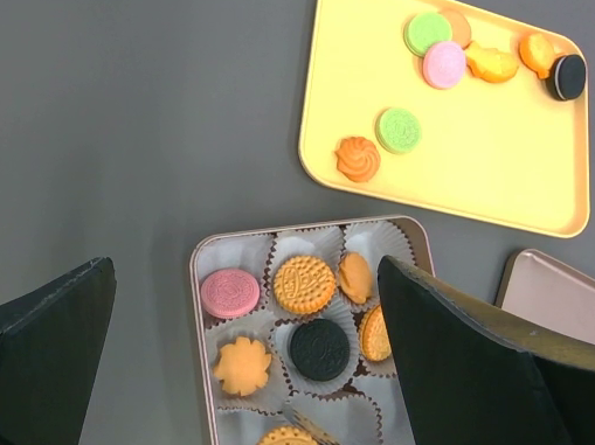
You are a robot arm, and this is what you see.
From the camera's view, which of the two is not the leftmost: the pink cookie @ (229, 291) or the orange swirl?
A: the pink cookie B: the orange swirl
B: the orange swirl
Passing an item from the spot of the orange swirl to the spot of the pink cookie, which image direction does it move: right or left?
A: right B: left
B: left
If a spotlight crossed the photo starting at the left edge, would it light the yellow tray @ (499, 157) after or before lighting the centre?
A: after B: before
A: after
